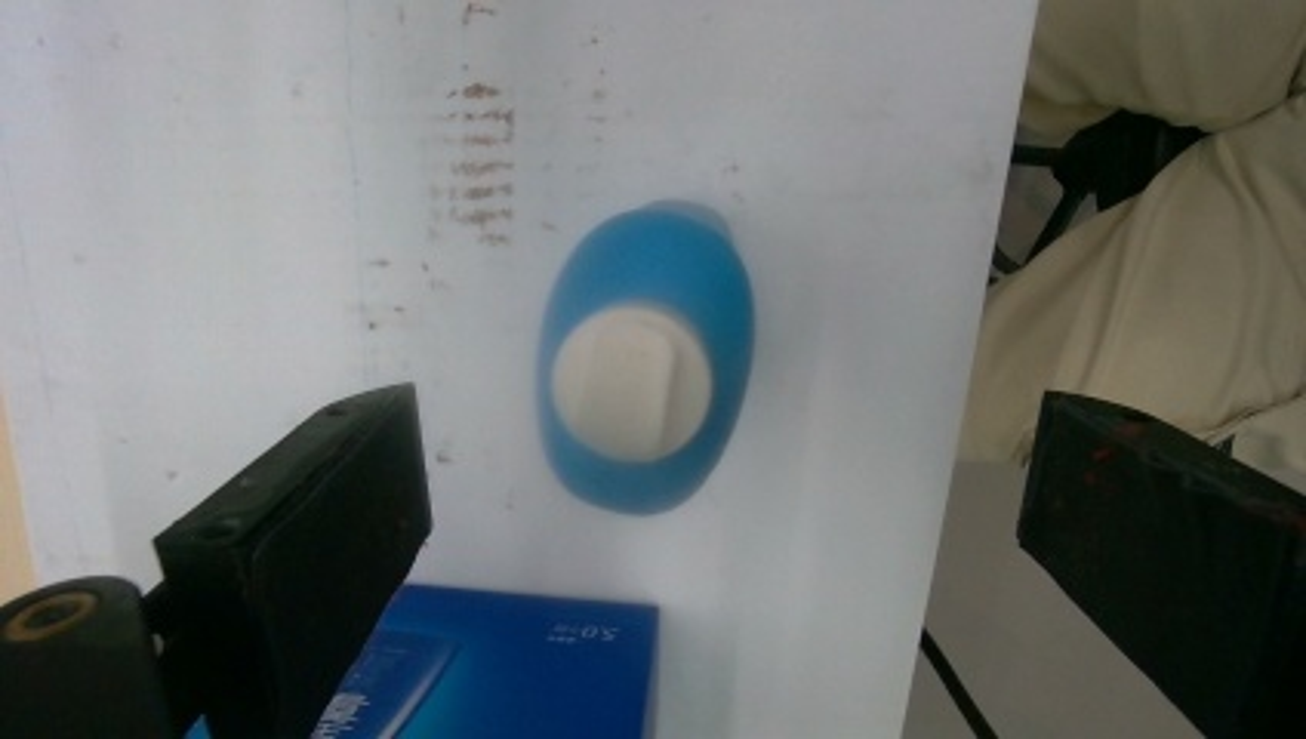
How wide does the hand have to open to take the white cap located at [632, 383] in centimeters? I'd say 3.1 centimeters.
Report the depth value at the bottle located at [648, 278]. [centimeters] The depth is 14.8 centimeters.
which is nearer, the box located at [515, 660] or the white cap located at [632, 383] Pretty sure it's the white cap.
